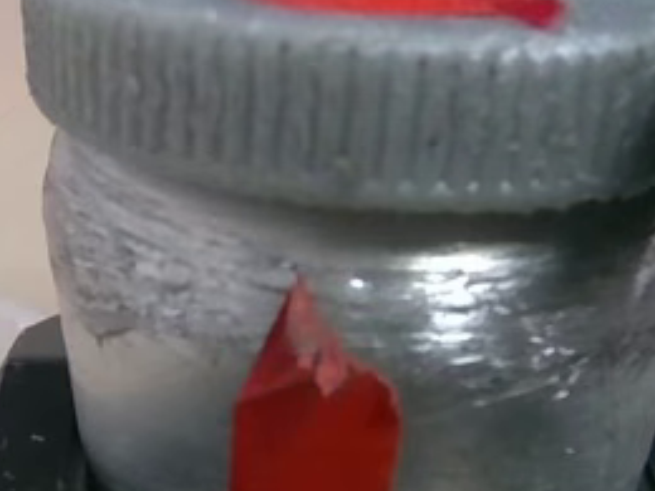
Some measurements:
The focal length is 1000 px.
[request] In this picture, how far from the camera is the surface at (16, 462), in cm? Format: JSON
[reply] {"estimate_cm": 7}
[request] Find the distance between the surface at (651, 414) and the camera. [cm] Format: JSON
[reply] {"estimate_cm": 7}
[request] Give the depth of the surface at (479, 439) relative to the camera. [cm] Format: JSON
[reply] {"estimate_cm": 6}
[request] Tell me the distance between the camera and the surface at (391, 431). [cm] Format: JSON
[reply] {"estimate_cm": 6}
